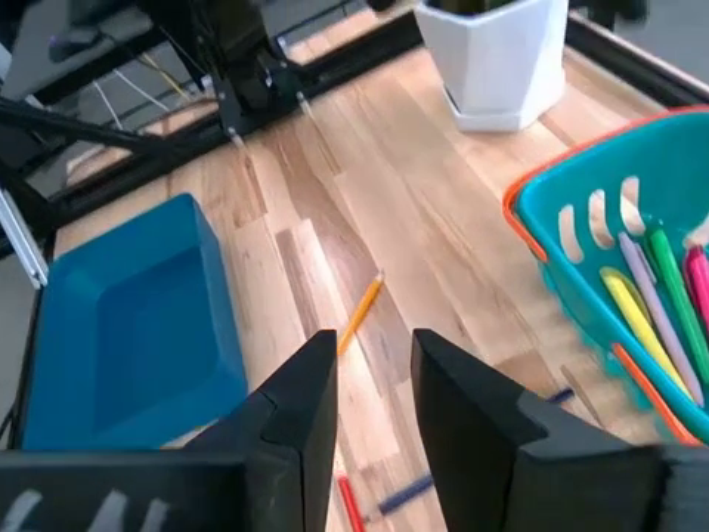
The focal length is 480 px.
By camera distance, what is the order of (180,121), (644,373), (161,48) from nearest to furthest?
(644,373) < (180,121) < (161,48)

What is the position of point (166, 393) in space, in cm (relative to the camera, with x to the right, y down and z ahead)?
(-18.4, 12.5, 45.8)

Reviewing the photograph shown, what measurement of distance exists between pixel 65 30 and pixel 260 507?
122.9cm

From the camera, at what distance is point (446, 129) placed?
0.56 metres

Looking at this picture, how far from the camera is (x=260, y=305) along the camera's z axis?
1.609 feet

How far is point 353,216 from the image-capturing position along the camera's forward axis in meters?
0.53

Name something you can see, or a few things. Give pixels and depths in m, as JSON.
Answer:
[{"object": "orange pencil", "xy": [359, 311], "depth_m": 0.444}]

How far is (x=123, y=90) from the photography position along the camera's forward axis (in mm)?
2904

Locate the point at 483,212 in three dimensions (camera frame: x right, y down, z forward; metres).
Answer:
(0.126, -0.053, 0.474)

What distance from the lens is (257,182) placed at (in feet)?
2.03

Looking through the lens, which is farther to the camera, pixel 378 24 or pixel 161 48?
pixel 161 48

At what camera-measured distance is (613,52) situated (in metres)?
0.54

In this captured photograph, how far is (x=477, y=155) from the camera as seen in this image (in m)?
0.52

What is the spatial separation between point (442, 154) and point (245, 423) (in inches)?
20.22

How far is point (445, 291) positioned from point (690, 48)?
1.99 meters

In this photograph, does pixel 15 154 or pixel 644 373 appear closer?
pixel 644 373

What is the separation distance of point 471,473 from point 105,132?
701 millimetres

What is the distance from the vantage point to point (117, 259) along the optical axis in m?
0.56
